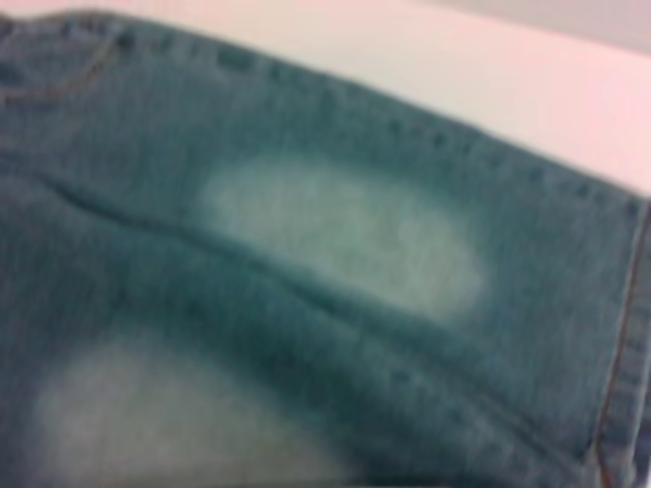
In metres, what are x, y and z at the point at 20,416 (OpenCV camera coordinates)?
(-0.143, 0.078, 0.285)

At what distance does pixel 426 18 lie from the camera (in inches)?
17.64

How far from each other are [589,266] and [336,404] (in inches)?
6.07

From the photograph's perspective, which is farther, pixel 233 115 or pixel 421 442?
pixel 233 115

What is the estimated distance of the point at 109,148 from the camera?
370 millimetres

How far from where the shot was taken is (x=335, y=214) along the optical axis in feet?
1.14

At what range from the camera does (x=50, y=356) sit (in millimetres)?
301

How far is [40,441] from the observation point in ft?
0.92

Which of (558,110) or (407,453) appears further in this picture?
(558,110)

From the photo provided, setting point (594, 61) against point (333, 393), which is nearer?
point (333, 393)

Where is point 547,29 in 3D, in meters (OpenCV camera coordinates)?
(0.153, -0.153, 0.441)

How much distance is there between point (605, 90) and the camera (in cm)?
40.8

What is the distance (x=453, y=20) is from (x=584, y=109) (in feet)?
0.38

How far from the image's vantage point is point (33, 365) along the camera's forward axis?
0.977ft

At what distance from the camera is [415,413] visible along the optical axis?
0.907ft

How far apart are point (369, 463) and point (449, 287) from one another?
99 millimetres

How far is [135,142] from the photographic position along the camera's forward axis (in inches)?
14.70

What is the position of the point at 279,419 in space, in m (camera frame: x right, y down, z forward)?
(-0.024, 0.080, 0.283)

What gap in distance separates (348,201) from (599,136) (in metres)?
0.17

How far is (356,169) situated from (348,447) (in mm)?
162

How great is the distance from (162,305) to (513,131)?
237 mm
